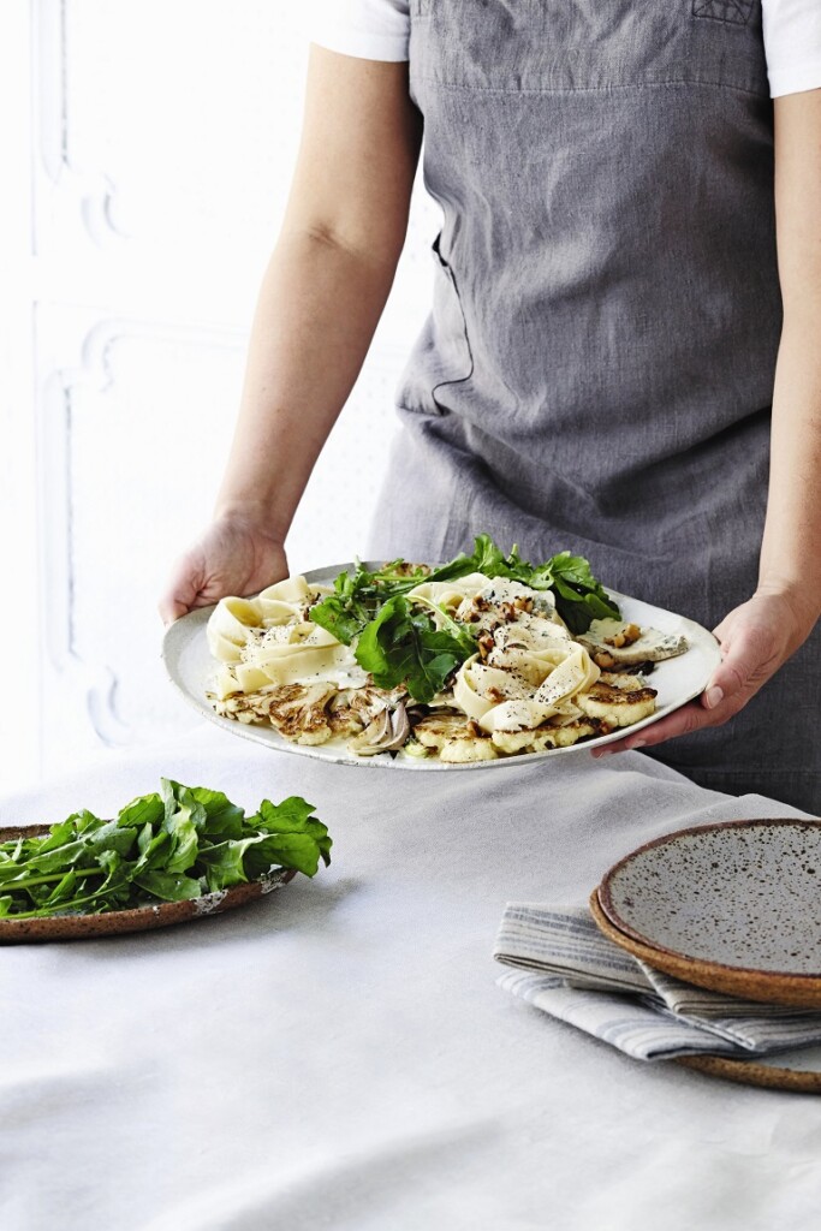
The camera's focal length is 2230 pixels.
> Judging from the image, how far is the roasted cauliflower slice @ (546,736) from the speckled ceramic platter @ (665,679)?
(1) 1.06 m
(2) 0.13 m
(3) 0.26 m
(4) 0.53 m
2
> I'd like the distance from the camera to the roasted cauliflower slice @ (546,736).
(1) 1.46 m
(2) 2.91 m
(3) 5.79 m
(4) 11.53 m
1
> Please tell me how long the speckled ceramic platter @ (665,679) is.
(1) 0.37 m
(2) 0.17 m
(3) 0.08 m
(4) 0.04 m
1
